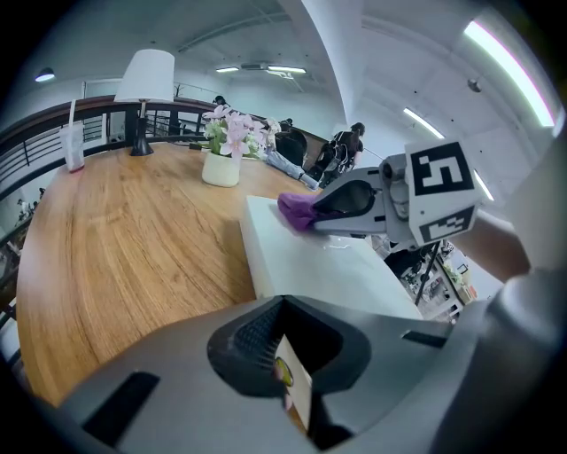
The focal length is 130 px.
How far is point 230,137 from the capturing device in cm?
23.9

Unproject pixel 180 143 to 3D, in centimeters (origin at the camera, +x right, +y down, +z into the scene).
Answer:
(-52.3, -44.0, 51.2)

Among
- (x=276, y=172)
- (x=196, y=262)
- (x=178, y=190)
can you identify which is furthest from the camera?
(x=276, y=172)

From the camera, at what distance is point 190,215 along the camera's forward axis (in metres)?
0.21

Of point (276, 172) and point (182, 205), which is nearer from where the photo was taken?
point (182, 205)

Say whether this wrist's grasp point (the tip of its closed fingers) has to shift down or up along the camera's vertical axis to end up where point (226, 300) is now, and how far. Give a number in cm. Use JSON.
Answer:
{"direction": "down", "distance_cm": 3.0}

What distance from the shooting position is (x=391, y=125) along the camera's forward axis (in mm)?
2592

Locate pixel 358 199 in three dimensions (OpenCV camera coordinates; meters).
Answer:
(0.109, -0.044, 0.175)

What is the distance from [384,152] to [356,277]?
15.088 ft

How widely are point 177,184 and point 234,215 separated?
17.5cm

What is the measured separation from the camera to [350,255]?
0.19 m

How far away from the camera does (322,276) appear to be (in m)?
0.15

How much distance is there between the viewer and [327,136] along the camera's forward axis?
11.456ft

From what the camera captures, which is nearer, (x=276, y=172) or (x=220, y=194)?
(x=220, y=194)

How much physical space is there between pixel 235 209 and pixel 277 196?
17.0cm

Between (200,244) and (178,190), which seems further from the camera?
(178,190)

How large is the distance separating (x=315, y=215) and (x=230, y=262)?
140mm

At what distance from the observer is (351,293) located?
142 millimetres

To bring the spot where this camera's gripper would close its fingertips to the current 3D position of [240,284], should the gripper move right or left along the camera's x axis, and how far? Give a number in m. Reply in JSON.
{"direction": "left", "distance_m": 0.063}

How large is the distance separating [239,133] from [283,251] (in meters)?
0.27

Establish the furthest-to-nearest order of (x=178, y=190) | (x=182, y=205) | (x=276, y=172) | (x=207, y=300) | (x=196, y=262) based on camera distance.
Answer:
(x=276, y=172)
(x=178, y=190)
(x=182, y=205)
(x=196, y=262)
(x=207, y=300)

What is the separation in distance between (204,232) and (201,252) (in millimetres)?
40

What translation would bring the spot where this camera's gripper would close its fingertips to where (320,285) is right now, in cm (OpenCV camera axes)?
(3.4, 0.9, 2.9)

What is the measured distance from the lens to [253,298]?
0.15m

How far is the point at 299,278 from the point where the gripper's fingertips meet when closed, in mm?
28

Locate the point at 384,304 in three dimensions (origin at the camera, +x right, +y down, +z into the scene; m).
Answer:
(0.138, 0.103, 0.143)

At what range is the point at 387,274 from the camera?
0.630 feet
